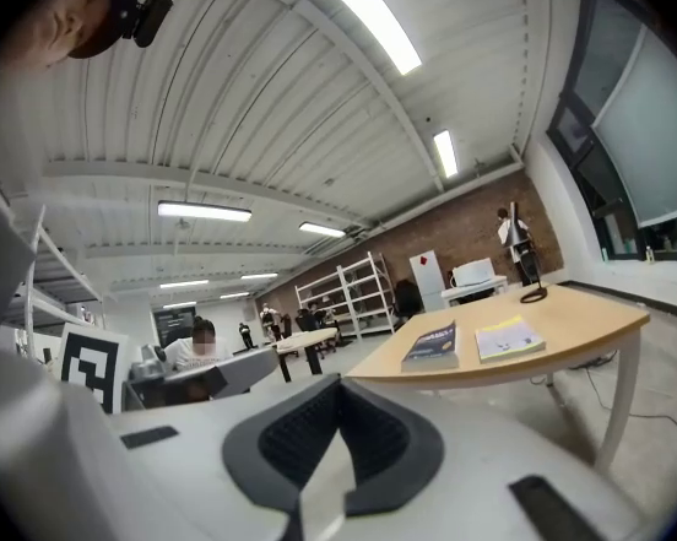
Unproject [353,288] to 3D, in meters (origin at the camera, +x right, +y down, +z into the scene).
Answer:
(0.432, 0.517, 5.157)

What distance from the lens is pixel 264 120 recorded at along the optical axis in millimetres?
1491

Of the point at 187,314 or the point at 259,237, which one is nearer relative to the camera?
the point at 259,237

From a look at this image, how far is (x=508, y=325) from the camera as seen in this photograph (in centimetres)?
49.3

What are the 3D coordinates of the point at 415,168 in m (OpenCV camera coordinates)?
(1.340, -1.816, 2.935)

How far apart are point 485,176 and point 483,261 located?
7.450ft

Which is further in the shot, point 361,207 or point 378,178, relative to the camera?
point 361,207

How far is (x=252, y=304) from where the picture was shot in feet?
18.73

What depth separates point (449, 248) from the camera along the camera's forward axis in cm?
373.1

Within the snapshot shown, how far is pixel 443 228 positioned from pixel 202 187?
4400 mm

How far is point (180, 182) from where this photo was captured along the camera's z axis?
158.2 centimetres

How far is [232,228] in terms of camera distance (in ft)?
10.55

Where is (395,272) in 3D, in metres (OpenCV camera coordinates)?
(1.449, 0.053, 4.573)

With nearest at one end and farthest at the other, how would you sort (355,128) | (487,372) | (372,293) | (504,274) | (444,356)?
1. (487,372)
2. (444,356)
3. (355,128)
4. (504,274)
5. (372,293)

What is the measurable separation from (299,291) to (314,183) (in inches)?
152.68

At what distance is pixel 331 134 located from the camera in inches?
75.09

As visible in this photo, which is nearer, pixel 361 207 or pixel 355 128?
pixel 355 128

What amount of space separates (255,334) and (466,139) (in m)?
6.98

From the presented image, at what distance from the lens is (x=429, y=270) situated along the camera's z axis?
136.55 inches

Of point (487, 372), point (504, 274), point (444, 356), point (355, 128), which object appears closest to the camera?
point (487, 372)

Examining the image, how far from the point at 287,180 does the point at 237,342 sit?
205.80 inches

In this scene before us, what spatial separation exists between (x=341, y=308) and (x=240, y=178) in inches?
159.35

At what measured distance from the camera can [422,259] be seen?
3562mm
